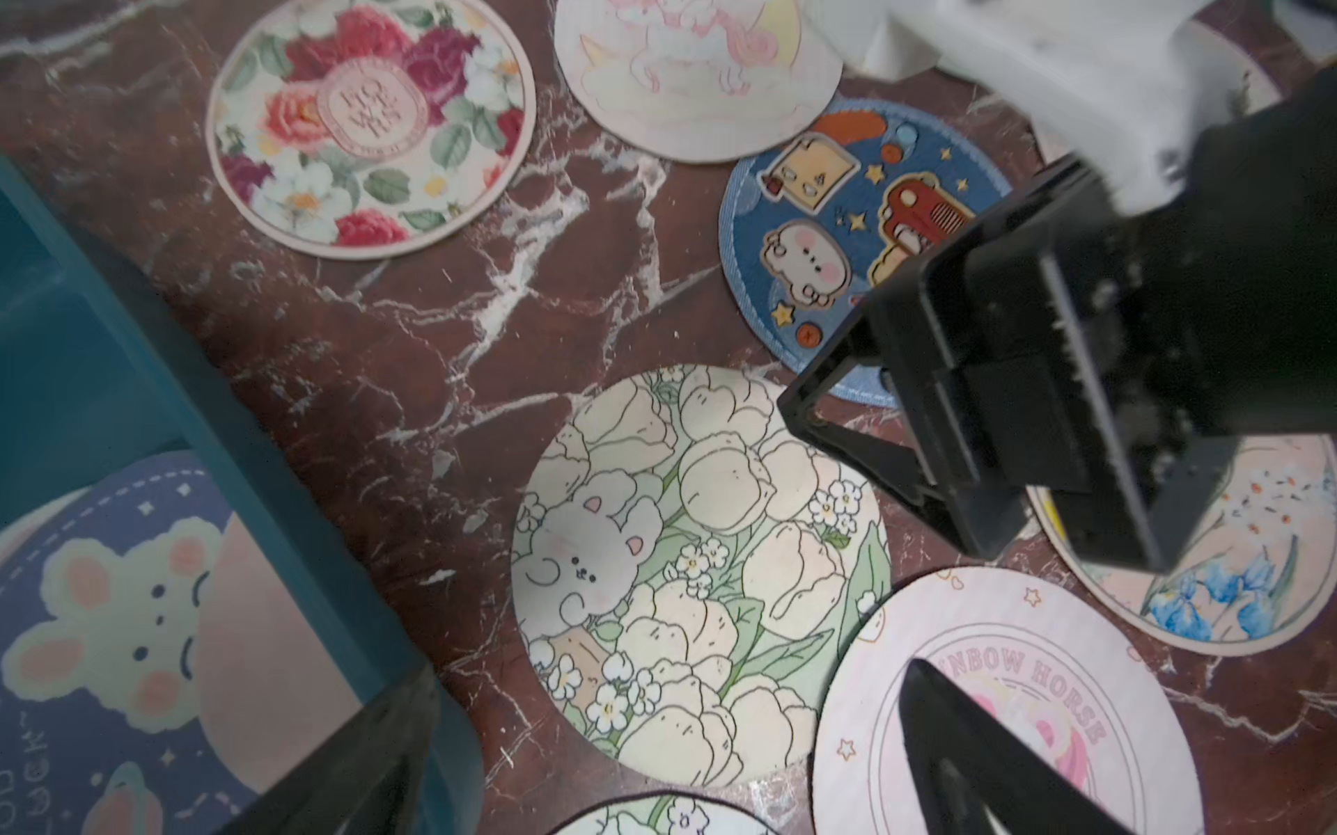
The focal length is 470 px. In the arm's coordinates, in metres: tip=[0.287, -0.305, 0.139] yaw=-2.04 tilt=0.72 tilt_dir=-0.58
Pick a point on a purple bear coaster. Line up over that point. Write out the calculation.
Purple bear coaster: pixel (124, 614)
Spot straight below the gripper: (643, 601)
Gap right in the picture ≈ -0.212 m
Gap up in the picture ≈ 0.000 m
Picture right, in the arm's axes = (cos(yaw), sin(yaw)) = (cos(-2.04), sin(-2.04)) = (-0.452, -0.892)
Picture up, in the arm's axes = (-sin(yaw), cos(yaw)) = (0.892, -0.452)
Move = gap right × picture right + gap up × picture up = -0.212 × (-0.452, -0.892) + 0.000 × (0.892, -0.452) = (0.096, 0.189) m
New position = tip + move = (0.287, -0.305) + (0.096, 0.189) = (0.383, -0.116) m
Distance to move = √(0.096² + 0.189²) = 0.212 m
Lined up before moving (within 0.02 m)? 0.212 ≥ 0.02, so no
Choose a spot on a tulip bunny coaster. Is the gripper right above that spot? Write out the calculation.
Tulip bunny coaster: pixel (694, 571)
Spot straight below the gripper: (643, 601)
Gap right in the picture ≈ 0.024 m
Gap up in the picture ≈ 0.012 m
Picture right, in the arm's axes = (cos(yaw), sin(yaw)) = (cos(-2.04), sin(-2.04)) = (-0.452, -0.892)
Picture up, in the arm's axes = (-sin(yaw), cos(yaw)) = (0.892, -0.452)
Move = gap right × picture right + gap up × picture up = 0.024 × (-0.452, -0.892) + 0.012 × (0.892, -0.452) = (0.000, -0.027) m
New position = tip + move = (0.287, -0.305) + (0.000, -0.027) = (0.287, -0.332) m
Distance to move = √(0.000² + (-0.027)²) = 0.027 m
Lined up (within 0.02 m)? 0.027 ≥ 0.02, so no
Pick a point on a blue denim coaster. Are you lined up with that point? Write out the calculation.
Blue denim coaster: pixel (817, 239)
Spot straight below the gripper: (643, 601)
Gap right in the picture ≈ 0.098 m
Gap up in the picture ≈ 0.180 m
Picture right, in the arm's axes = (cos(yaw), sin(yaw)) = (cos(-2.04), sin(-2.04)) = (-0.452, -0.892)
Picture up, in the arm's axes = (-sin(yaw), cos(yaw)) = (0.892, -0.452)
Move = gap right × picture right + gap up × picture up = 0.098 × (-0.452, -0.892) + 0.180 × (0.892, -0.452) = (0.116, -0.169) m
New position = tip + move = (0.287, -0.305) + (0.116, -0.169) = (0.403, -0.474) m
Distance to move = √(0.116² + (-0.169)²) = 0.205 m
Lined up (within 0.02 m)? 0.205 ≥ 0.02, so no
